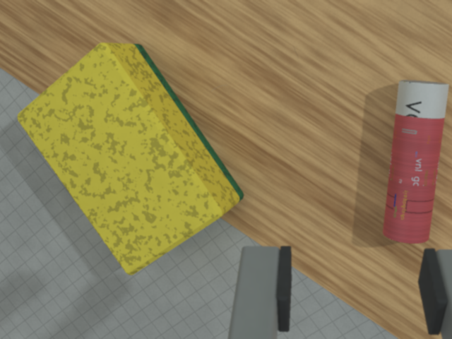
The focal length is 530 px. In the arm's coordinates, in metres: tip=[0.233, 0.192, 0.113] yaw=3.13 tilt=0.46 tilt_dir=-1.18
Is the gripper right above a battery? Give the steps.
Battery: at (414, 160)
Spot straight below the gripper: (388, 150)
Error right in the picture ≈ 0.012 m
Error up in the picture ≈ 0.000 m
Picture right, in the arm's axes = (cos(yaw), sin(yaw)) = (cos(3.13), sin(3.13)) = (-1.000, 0.012)
Picture up, in the arm's axes = (-sin(yaw), cos(yaw)) = (-0.012, -1.000)
Move = error right · picture right + error up · picture up = 0.012 · (-1.000, 0.012) + 0.000 · (-0.012, -1.000) = (-0.012, 0.000) m
New position = tip + move = (0.233, 0.192) + (-0.012, 0.000) = (0.221, 0.192) m
Length of the move = √((-0.012)² + 0.000²) = 0.012 m
Lined up (within 0.02 m)? 0.012 < 0.02, so yes
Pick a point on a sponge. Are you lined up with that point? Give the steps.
Sponge: at (129, 154)
Spot straight below the gripper: (388, 150)
Error right in the picture ≈ -0.113 m
Error up in the picture ≈ -0.001 m
Picture right, in the arm's axes = (cos(yaw), sin(yaw)) = (cos(3.13), sin(3.13)) = (-1.000, 0.012)
Picture up, in the arm's axes = (-sin(yaw), cos(yaw)) = (-0.012, -1.000)
Move = error right · picture right + error up · picture up = -0.113 · (-1.000, 0.012) + (-0.001) · (-0.012, -1.000) = (0.113, 0.000) m
New position = tip + move = (0.233, 0.192) + (0.113, 0.000) = (0.346, 0.192) m
Length of the move = √(0.113² + 0.000²) = 0.113 m
Lined up (within 0.02 m)? 0.113 ≥ 0.02, so no
